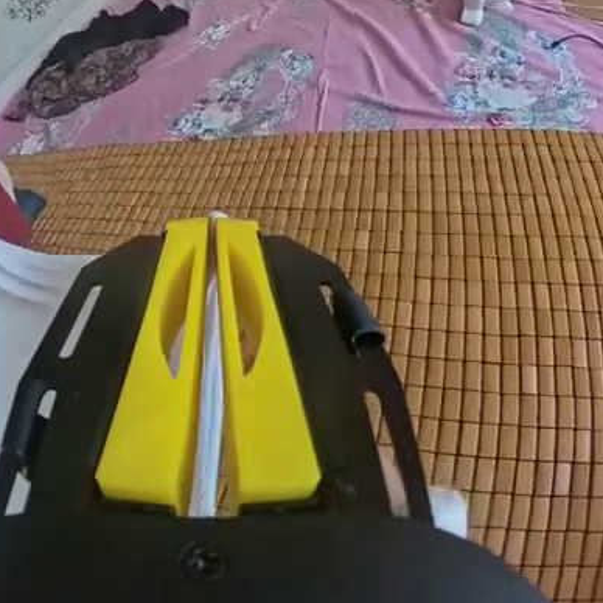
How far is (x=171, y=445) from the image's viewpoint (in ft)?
0.217

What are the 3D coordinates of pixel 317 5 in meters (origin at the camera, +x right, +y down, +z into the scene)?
(0.084, -0.851, 1.090)

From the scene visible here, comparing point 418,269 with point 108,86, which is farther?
point 108,86

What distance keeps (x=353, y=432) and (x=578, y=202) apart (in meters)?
0.723

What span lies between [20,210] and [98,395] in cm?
91.5

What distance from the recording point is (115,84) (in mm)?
1079

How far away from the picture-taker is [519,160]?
26.97 inches

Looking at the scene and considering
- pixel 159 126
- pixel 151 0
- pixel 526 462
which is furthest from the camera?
pixel 151 0

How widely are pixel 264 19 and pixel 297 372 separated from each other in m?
1.336

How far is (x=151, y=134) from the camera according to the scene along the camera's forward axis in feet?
3.050

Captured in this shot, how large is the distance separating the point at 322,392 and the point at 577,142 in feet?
2.718

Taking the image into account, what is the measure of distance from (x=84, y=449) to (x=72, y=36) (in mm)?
1662

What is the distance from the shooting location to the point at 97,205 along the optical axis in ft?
2.738

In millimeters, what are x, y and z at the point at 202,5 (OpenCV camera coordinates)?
(-313, -1033, 1266)

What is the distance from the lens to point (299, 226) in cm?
70.6

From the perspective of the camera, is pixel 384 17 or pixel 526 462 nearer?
pixel 526 462

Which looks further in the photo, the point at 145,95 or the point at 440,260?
the point at 145,95

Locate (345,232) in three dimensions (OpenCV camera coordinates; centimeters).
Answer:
(7.1, -10.6, 68.6)

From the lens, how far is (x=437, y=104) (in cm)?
78.8

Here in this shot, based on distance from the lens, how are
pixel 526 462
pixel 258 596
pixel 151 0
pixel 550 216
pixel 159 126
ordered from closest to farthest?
pixel 258 596 < pixel 526 462 < pixel 550 216 < pixel 159 126 < pixel 151 0

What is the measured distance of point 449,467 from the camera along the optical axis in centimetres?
49.4

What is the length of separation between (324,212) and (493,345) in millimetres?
336

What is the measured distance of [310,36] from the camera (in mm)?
1007
